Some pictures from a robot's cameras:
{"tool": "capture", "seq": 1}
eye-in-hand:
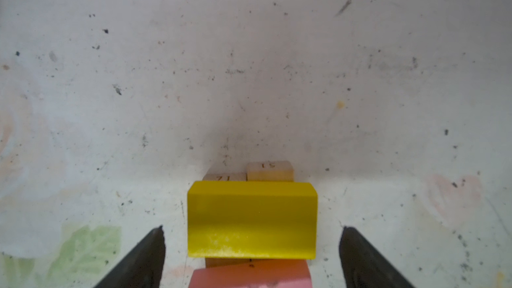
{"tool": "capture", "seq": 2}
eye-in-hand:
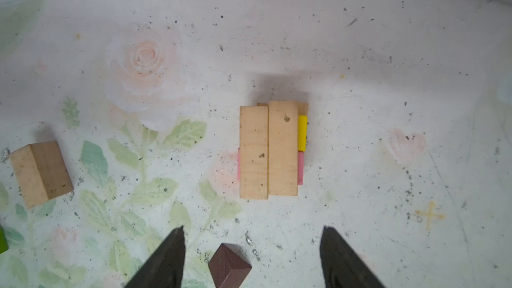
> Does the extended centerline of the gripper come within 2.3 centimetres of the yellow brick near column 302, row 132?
No.
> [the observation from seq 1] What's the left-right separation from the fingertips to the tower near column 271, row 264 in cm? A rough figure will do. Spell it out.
Right one centimetre.
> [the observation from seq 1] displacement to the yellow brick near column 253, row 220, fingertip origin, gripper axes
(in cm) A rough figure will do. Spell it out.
Right zero centimetres / up zero centimetres / forward one centimetre.
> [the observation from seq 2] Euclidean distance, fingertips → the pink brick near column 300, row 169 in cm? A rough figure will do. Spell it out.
Eleven centimetres.
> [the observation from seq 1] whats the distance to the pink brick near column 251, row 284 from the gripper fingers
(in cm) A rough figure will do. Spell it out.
Three centimetres.
